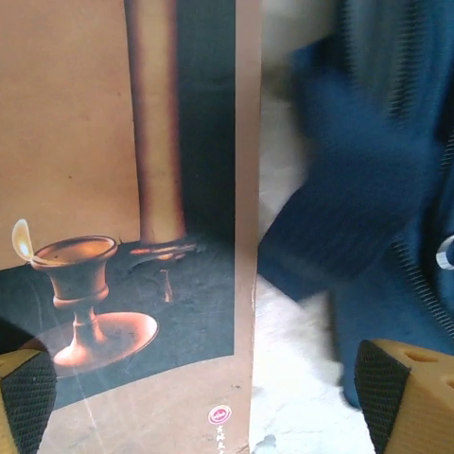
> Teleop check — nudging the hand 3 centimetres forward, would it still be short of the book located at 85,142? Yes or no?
No
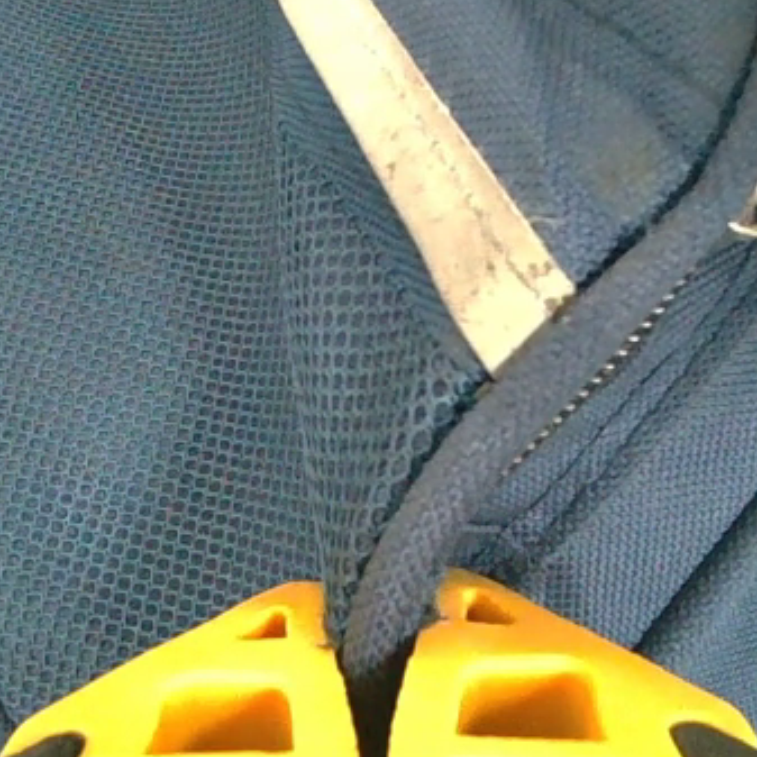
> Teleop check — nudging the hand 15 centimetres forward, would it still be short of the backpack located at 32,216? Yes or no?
No
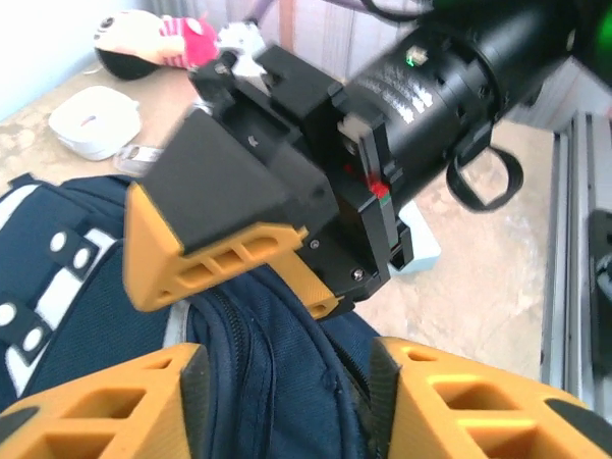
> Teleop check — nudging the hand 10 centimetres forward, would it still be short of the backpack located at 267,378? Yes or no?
No
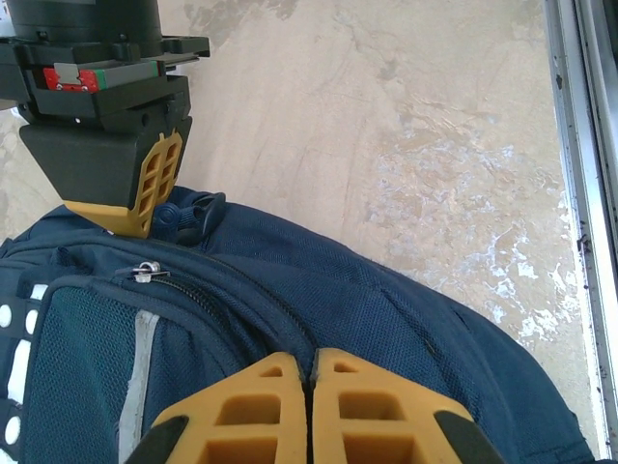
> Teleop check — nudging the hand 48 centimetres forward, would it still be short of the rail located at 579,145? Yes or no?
No
